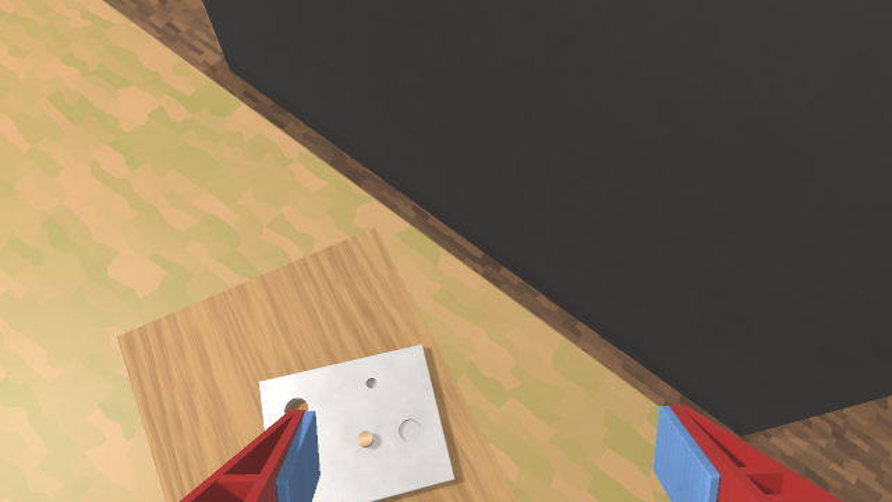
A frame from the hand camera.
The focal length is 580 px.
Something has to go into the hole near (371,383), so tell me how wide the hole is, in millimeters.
9mm

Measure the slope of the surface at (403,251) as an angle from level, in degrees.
0 deg

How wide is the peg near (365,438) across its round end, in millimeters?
12mm

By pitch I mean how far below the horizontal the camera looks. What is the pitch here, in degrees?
64 deg

